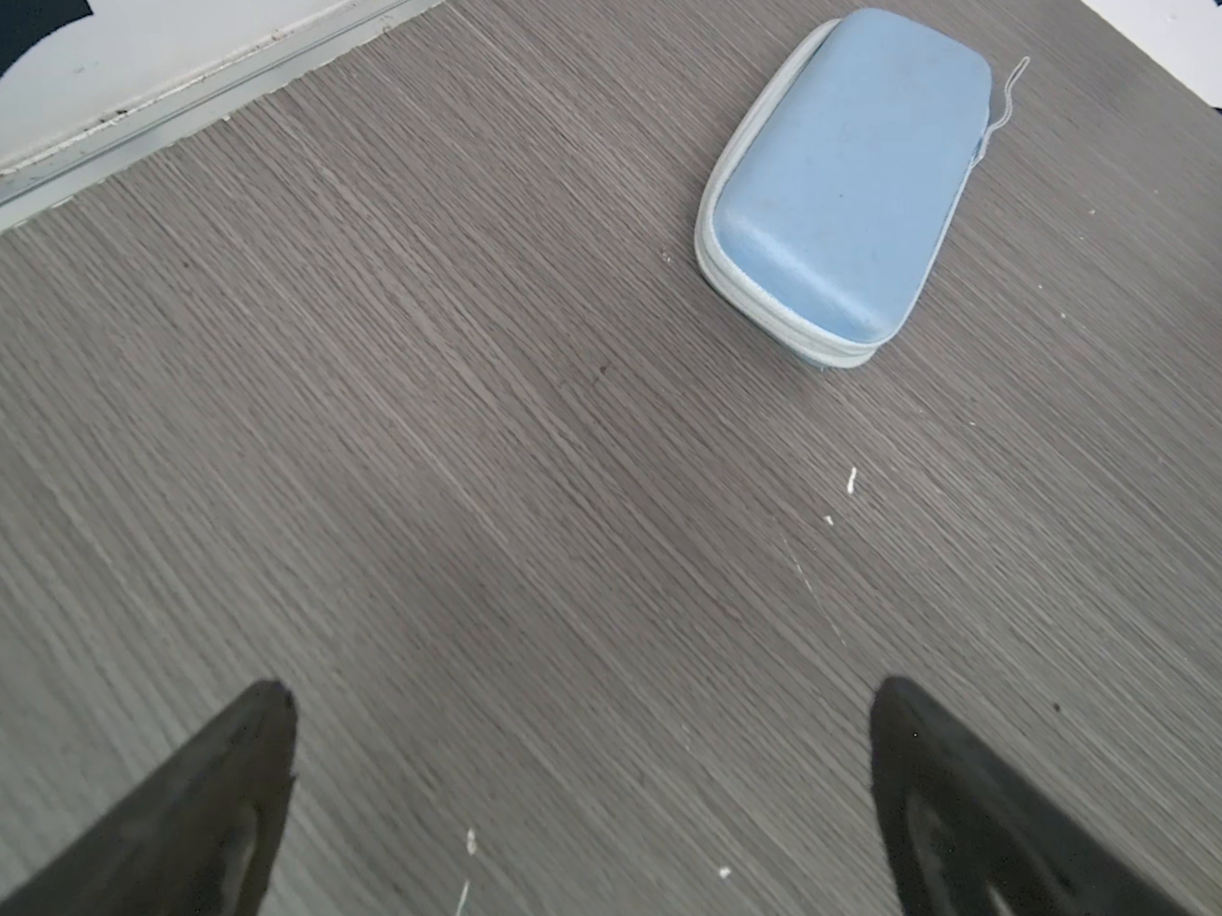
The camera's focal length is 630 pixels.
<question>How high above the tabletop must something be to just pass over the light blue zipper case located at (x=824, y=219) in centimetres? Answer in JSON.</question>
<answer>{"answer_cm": 4}</answer>
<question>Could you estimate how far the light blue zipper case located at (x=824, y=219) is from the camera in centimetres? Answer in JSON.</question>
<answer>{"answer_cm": 21}</answer>
